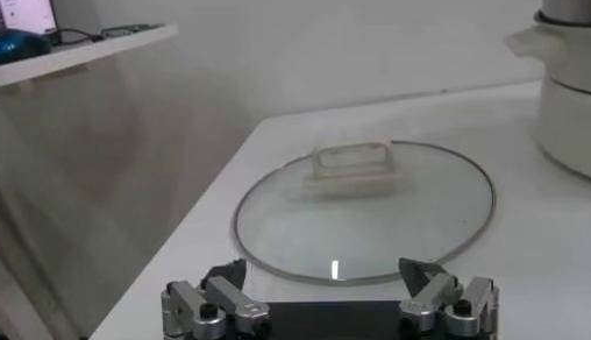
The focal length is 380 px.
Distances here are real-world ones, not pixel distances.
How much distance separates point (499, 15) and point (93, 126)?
85.8cm

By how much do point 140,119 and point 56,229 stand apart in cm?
46.5

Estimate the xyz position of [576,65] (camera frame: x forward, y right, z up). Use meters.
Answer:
(0.344, 0.259, 0.096)

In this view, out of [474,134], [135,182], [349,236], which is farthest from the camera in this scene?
[135,182]

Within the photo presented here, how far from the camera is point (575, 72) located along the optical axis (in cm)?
34.9

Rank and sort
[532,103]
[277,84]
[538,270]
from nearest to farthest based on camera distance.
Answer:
[538,270], [532,103], [277,84]

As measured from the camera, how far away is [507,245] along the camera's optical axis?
1.035 feet

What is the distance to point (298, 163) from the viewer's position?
1.793ft

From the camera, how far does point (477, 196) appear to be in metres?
0.383

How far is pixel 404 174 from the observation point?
0.400m

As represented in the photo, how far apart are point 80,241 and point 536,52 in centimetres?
112.2

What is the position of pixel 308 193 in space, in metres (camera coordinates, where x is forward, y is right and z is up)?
(0.458, 0.016, -0.029)

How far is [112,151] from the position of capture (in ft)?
2.965

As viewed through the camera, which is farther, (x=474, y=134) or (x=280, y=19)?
(x=280, y=19)

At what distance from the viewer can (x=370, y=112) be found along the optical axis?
68.7 cm

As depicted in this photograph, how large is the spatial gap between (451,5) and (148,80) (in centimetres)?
60.4

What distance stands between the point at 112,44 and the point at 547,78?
0.520m

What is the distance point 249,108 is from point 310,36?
0.627 feet

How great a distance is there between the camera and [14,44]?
46.4cm

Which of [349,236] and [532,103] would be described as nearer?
[349,236]

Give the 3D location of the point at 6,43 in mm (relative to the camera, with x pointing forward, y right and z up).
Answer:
(463, -347, 151)

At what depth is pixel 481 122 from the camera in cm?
54.4

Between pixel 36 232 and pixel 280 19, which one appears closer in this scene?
pixel 280 19
